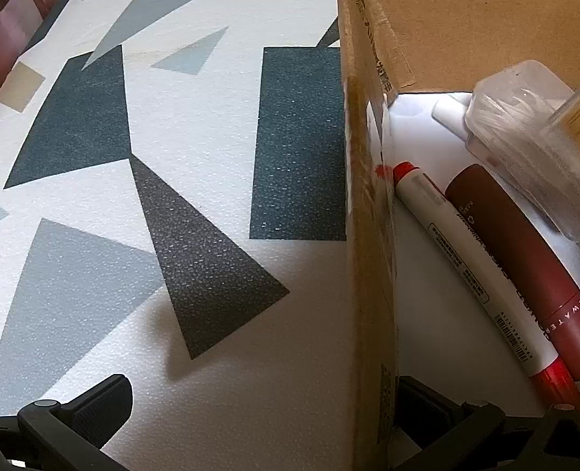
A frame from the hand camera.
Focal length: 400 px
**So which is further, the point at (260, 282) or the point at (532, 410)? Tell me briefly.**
I'd go with the point at (260, 282).

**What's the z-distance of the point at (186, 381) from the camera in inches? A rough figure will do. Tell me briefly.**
7 inches.

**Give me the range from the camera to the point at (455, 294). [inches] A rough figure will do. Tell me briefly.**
The point at (455, 294) sits about 6 inches away.

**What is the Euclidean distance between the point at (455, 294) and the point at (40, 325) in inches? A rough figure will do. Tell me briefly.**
~9 inches

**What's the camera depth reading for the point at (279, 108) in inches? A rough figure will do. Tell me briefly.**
The camera is 9 inches from the point at (279, 108).

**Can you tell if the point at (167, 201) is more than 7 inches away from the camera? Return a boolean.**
True

